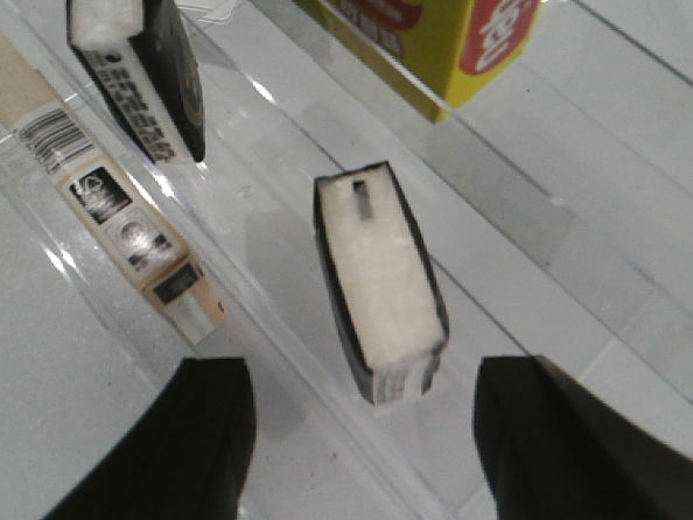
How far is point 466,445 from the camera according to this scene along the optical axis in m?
0.28

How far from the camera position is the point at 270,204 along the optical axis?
32.0 cm

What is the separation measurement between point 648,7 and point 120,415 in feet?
1.36

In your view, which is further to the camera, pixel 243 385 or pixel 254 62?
pixel 254 62

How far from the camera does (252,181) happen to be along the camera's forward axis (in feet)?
1.06

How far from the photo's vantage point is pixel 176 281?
0.22 m

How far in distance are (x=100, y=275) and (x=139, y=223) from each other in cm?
9.9

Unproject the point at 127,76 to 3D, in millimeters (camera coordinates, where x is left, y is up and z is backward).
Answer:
(72, 61, -190)

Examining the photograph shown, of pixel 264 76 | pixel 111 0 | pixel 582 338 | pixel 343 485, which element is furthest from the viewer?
pixel 264 76

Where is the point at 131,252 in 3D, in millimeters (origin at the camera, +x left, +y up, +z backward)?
(79, 3, -213)

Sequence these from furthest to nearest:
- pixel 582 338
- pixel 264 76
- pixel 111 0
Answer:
pixel 264 76 → pixel 582 338 → pixel 111 0

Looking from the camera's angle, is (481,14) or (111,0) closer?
(481,14)

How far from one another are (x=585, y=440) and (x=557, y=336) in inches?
8.94

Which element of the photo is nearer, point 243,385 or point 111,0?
point 243,385

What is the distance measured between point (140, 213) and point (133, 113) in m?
0.04

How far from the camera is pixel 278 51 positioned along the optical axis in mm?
363

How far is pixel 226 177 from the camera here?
0.32m

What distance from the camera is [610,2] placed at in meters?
0.39

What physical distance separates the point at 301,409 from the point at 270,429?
0.057ft

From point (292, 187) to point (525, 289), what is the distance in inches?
5.51

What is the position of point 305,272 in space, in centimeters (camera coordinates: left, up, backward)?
(2.2, -0.7, -30.6)

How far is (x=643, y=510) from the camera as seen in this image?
0.07 metres

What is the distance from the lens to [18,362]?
0.28 meters
